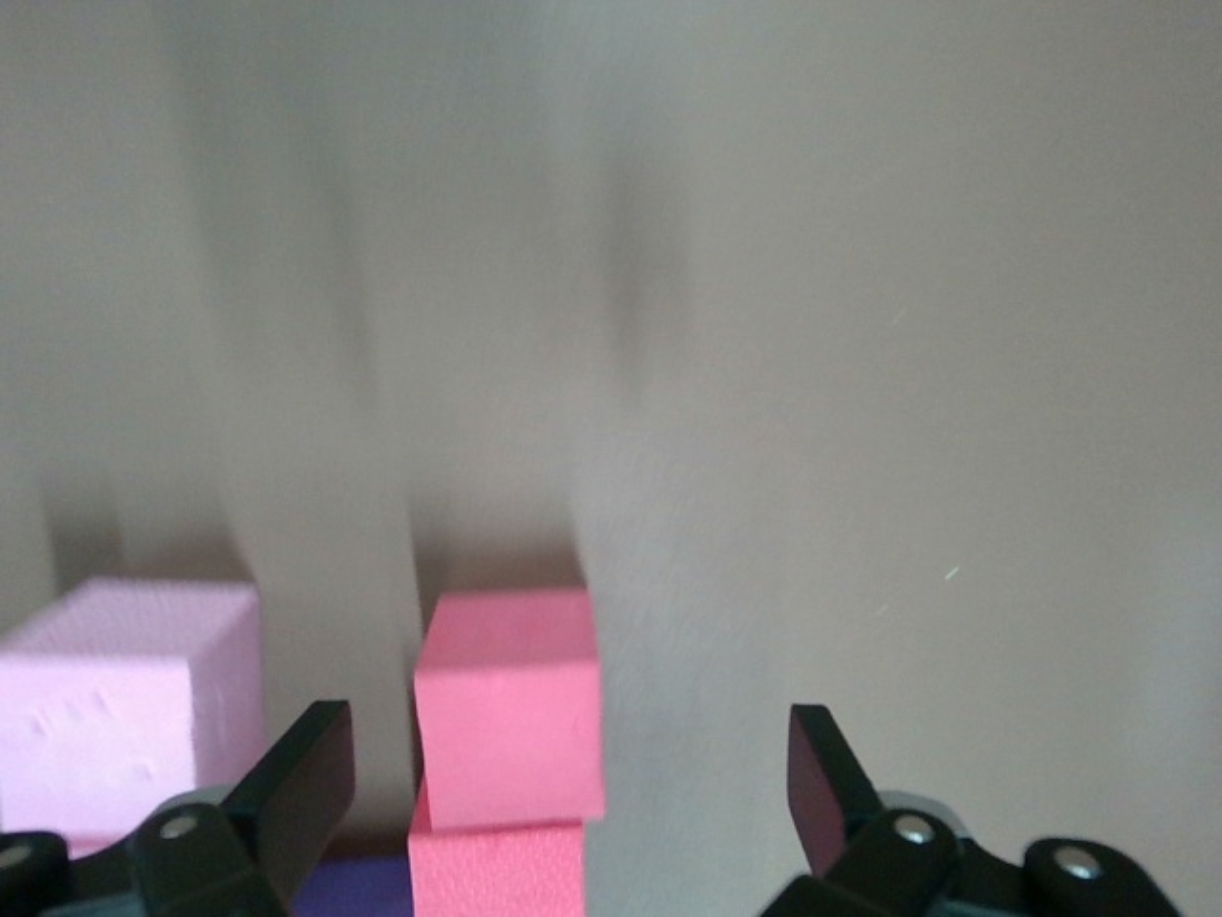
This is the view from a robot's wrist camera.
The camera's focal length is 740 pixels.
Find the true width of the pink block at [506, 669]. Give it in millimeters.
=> Best guess: 55 millimeters.
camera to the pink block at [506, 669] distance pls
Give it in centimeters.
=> Roughly 22.6 centimeters from the viewpoint.
